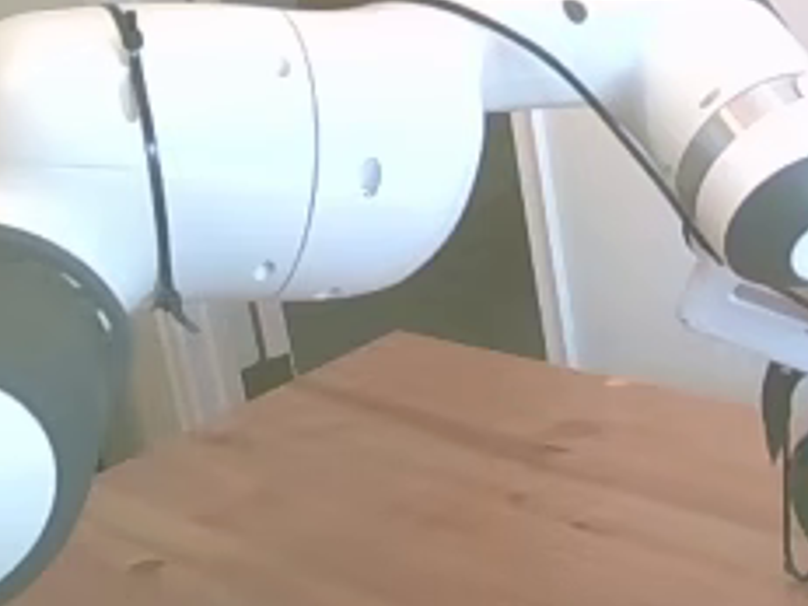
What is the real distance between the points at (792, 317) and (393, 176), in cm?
35.7
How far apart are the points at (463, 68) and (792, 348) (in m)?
0.344
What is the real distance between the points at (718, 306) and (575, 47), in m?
0.214
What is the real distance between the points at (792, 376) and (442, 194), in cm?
37.8
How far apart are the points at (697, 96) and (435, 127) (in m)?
0.184
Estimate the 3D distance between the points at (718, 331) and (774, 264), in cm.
18.8
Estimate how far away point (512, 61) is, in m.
0.624
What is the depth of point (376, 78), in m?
0.483
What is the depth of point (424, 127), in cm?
49.0
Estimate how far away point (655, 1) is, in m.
0.676
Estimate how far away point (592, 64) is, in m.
0.662
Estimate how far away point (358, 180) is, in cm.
47.2
